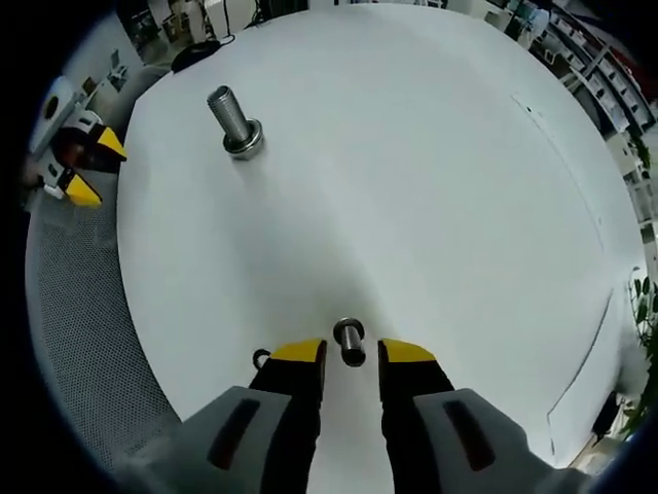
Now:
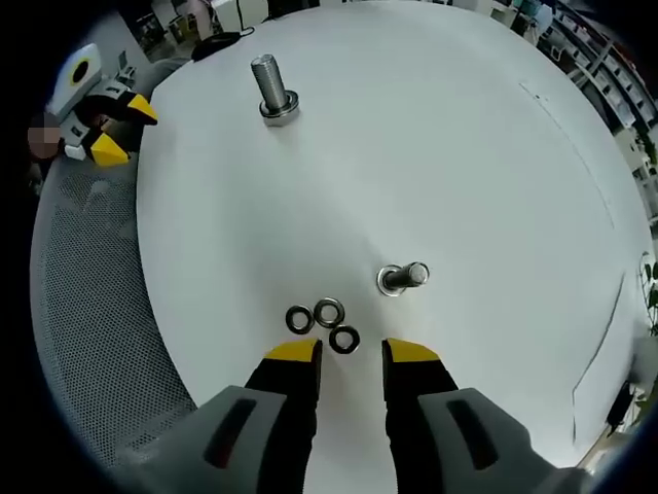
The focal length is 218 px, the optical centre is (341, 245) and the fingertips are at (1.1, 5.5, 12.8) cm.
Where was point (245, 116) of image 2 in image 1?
[213, 146]
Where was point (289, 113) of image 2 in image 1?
[253, 146]
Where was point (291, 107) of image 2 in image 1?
[254, 140]
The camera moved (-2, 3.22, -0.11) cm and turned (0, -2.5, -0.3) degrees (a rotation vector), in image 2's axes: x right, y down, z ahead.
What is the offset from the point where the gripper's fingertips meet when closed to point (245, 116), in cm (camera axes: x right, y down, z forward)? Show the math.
Match in image 1: (213, 146)
Lens distortion: too large to triangulate
Depth by eye ≈ 17.7 cm
Right of the camera ≈ -9.9 cm
Down from the camera ≈ -13.2 cm
Offset = (right, down, depth) - fingertips = (-9.9, -13.2, 17.7) - (1.1, 5.5, 12.8) = (-11.0, -18.7, 4.9) cm
Between the fingers? no
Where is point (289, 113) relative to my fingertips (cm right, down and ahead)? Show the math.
Match in image 1: (253, 146)
Lens distortion: too large to triangulate
Depth by eye ≈ 15.8 cm
Right of the camera ≈ -4.5 cm
Down from the camera ≈ -11.4 cm
Offset = (right, down, depth) - fingertips = (-4.5, -11.4, 15.8) - (1.1, 5.5, 12.8) = (-5.6, -16.9, 3.0) cm
Between the fingers? no
